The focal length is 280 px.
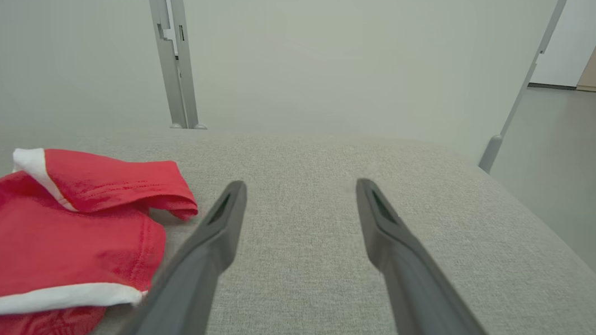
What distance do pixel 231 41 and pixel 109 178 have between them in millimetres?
582

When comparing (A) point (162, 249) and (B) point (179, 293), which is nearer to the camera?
(B) point (179, 293)

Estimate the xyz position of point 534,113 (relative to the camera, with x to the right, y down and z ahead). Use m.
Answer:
(1.926, -0.444, 2.246)

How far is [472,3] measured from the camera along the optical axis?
69.7 cm

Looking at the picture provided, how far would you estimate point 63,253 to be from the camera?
17.9cm

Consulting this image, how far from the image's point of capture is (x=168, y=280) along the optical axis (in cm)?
6.7

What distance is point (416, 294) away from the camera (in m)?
0.066

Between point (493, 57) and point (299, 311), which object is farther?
point (493, 57)

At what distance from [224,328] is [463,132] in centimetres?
92.8

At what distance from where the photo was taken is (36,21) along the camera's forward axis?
65.3 cm

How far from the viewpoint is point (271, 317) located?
0.202 m

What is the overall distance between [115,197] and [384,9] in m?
0.730

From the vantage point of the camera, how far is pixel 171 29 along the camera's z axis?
26.91 inches

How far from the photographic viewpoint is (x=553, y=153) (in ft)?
5.752

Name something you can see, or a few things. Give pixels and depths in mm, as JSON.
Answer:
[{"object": "garment", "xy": [45, 234], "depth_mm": 188}]

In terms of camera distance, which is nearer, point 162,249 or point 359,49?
point 162,249

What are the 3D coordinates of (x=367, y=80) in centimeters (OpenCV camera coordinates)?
(19.7, -24.5, 78.0)

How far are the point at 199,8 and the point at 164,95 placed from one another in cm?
25.4
